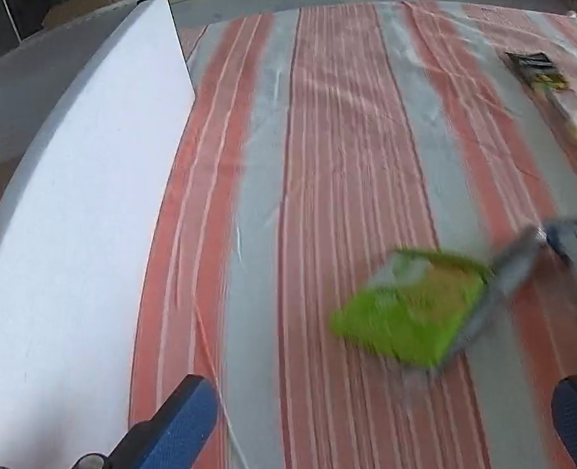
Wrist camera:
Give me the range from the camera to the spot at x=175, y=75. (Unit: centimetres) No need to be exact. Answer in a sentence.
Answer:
The camera sees the spot at x=175, y=75 at a depth of 27 cm.
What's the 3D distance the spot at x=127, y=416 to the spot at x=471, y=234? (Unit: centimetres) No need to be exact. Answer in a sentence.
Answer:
The Euclidean distance from the spot at x=127, y=416 to the spot at x=471, y=234 measures 20 cm.
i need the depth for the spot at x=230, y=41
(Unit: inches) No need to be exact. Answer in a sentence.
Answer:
The camera is separated from the spot at x=230, y=41 by 15 in.
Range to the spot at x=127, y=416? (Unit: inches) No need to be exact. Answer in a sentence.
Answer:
Looking through the camera, the spot at x=127, y=416 is about 6 in away.
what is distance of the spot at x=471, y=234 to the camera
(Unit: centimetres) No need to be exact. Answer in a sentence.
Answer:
Along the camera's viewing axis, the spot at x=471, y=234 is 19 cm out.
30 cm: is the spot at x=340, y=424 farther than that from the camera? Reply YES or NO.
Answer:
NO
